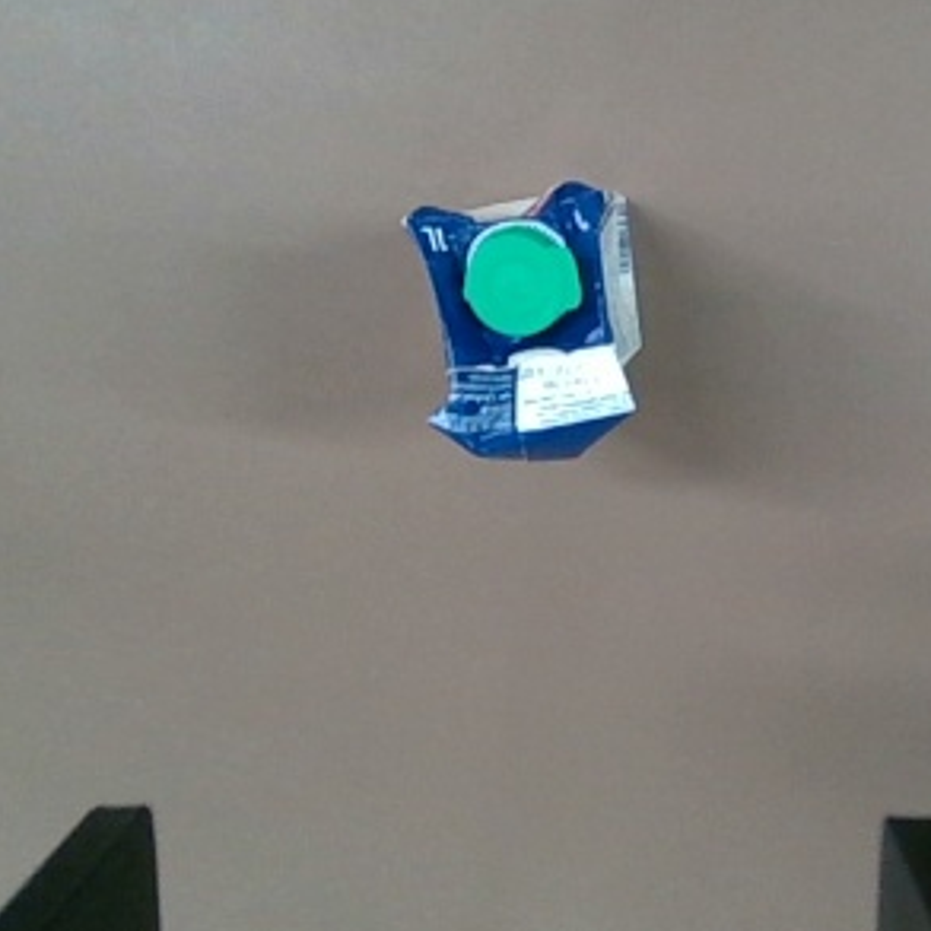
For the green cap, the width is 1.3 inches.
